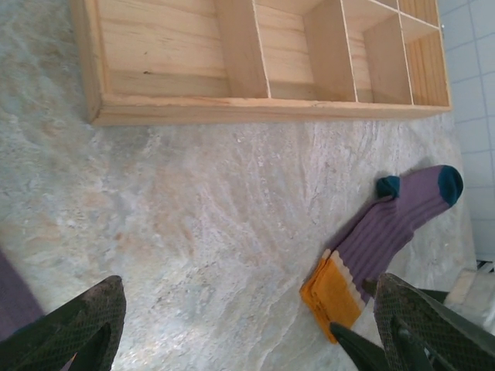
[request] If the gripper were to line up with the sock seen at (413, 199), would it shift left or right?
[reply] right
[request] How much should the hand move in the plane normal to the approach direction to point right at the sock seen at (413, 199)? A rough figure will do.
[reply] 22 centimetres right / 13 centimetres down
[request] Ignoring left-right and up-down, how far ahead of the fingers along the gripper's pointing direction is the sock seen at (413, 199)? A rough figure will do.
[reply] 29 centimetres
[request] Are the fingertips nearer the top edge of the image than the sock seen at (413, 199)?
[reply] no
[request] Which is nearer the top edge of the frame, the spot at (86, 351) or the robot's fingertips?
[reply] the robot's fingertips
